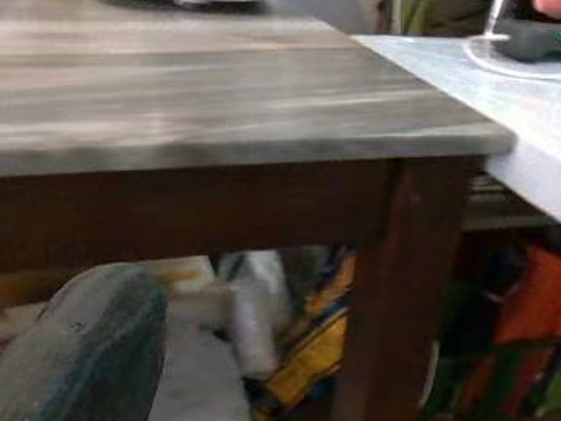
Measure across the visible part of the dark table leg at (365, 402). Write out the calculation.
True size ≈ 7.8 cm
Edge pixels: (337, 396), (415, 414)
Size in pixels = √((415 − 337)² + (414 − 396)²) = 80 px
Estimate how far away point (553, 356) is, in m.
1.158
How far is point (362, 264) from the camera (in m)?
0.554
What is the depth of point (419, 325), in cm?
55.3
